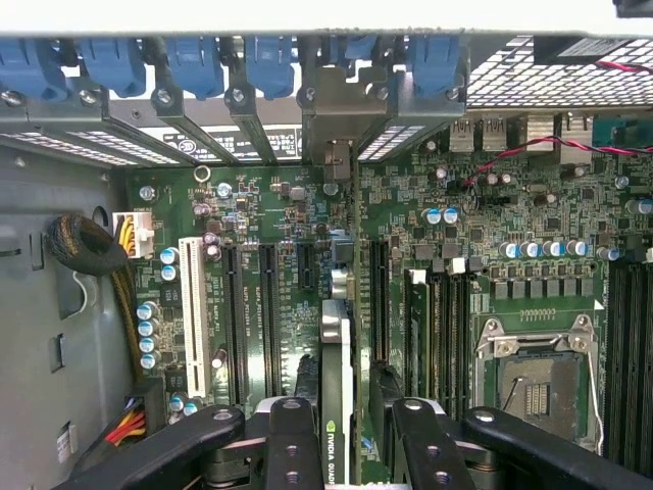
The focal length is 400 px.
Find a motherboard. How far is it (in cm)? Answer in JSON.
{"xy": [472, 286], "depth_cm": 23.2}
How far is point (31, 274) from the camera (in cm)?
15.0
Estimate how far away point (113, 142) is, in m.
0.14
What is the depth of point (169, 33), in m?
0.07
